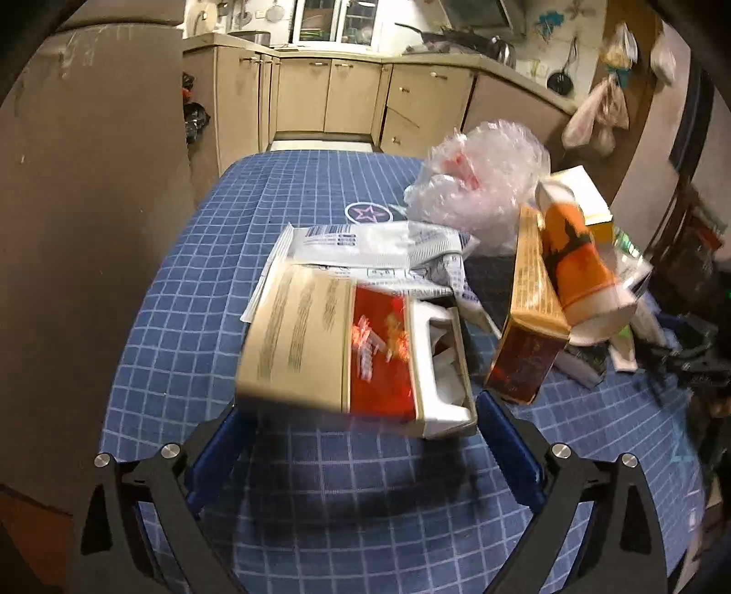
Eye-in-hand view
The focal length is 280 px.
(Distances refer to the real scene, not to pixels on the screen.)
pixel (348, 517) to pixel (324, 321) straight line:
0.080 metres
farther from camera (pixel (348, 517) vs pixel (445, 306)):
pixel (445, 306)
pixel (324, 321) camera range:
0.100 metres
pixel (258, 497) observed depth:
0.089 metres
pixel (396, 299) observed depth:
0.117 metres
